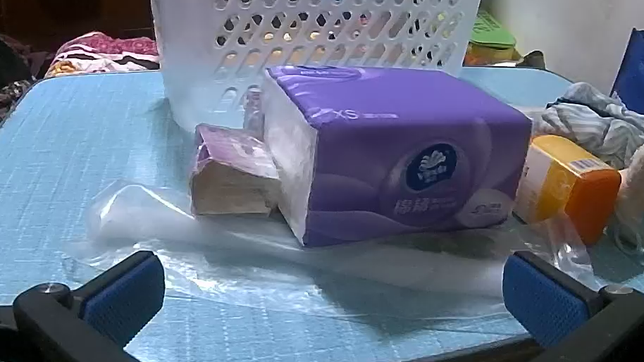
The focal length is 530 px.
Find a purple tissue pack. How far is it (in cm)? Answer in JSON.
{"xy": [377, 153], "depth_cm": 23.2}
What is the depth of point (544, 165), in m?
0.28
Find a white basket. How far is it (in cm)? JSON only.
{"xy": [236, 10], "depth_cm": 33.6}
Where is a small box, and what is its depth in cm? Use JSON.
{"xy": [565, 178], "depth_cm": 26.0}
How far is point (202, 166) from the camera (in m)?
0.25
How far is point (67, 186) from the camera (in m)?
0.30
